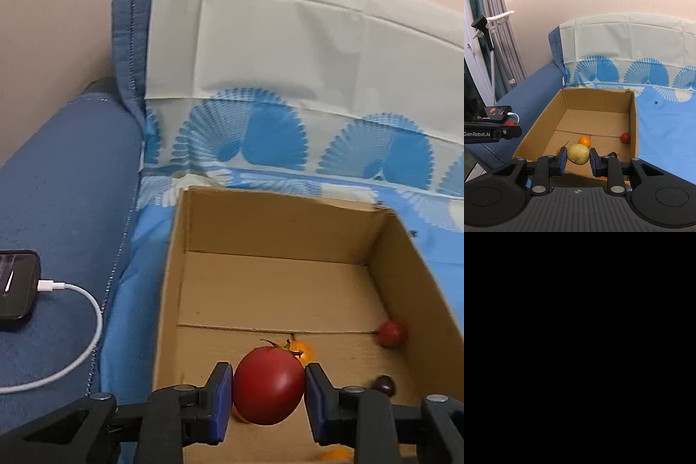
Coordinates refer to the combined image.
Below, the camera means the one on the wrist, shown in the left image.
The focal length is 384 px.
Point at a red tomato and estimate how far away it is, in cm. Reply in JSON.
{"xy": [269, 387], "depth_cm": 14.0}
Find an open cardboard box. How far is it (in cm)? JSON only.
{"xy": [198, 239], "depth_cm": 51.3}
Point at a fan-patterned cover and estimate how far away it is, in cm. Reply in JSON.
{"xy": [333, 105], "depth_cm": 69.5}
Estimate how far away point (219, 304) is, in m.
0.466
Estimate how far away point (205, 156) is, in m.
0.709
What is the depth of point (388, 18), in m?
0.611
